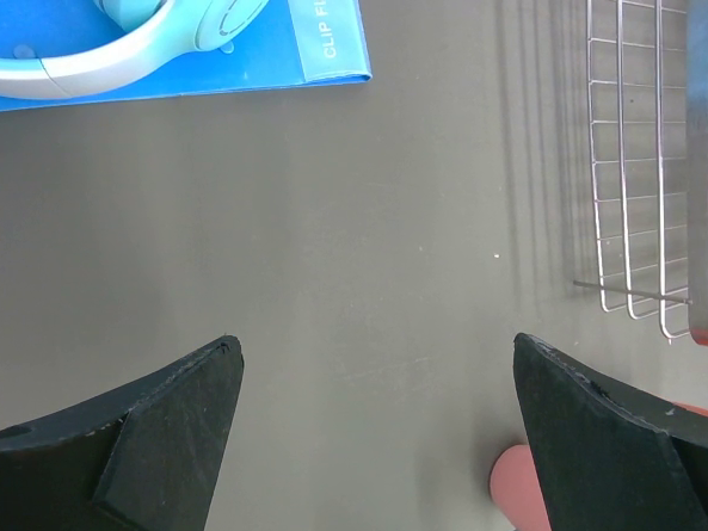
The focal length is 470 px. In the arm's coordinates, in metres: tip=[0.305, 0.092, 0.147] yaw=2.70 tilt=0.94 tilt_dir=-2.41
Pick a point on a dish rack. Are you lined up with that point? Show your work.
Dish rack: pixel (651, 215)
Spot straight below the gripper: (270, 314)
Error right in the image ≈ 0.359 m
Error up in the image ≈ 0.076 m
Image right, in the arm's axes = (cos(yaw), sin(yaw)) = (cos(2.70), sin(2.70)) = (-0.904, 0.427)
Image up, in the arm's axes = (-sin(yaw), cos(yaw)) = (-0.427, -0.904)
Move = error right * image right + error up * image up = 0.359 * (-0.904, 0.427) + 0.076 * (-0.427, -0.904) = (-0.357, 0.085) m
Goal = tip + move = (0.305, 0.092) + (-0.357, 0.085) = (-0.052, 0.177) m
Length of the move = sqrt((-0.357)^2 + 0.085^2) = 0.367 m
Lined up (within 0.02 m)? 0.367 >= 0.02, so no
